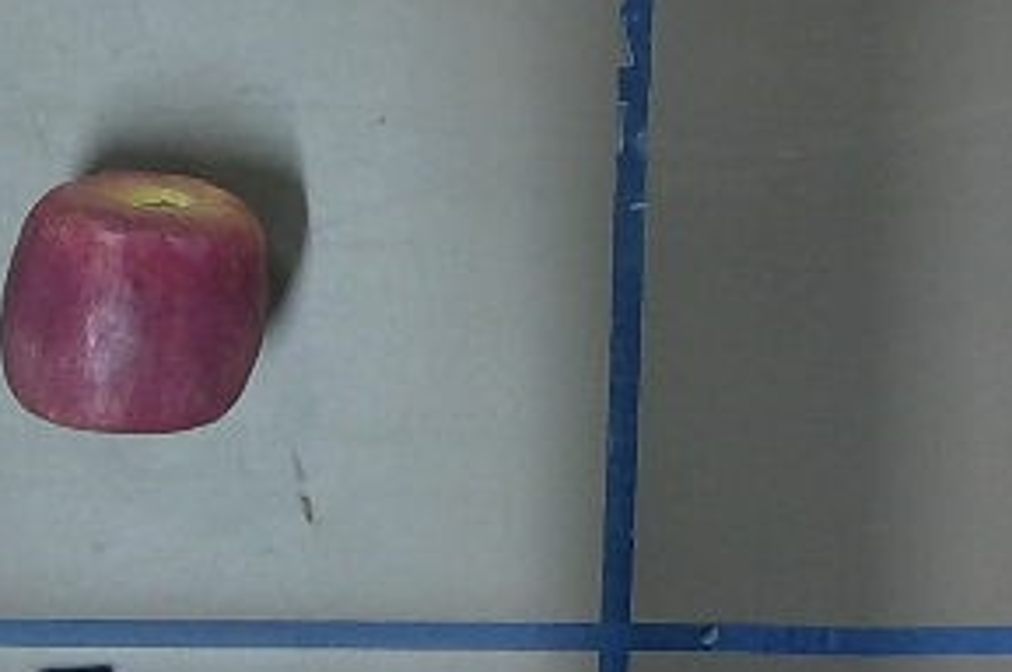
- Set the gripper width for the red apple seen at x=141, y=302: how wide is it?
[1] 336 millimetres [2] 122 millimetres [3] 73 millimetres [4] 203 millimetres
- [3]
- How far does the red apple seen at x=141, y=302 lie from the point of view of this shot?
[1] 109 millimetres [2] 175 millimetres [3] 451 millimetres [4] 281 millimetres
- [3]
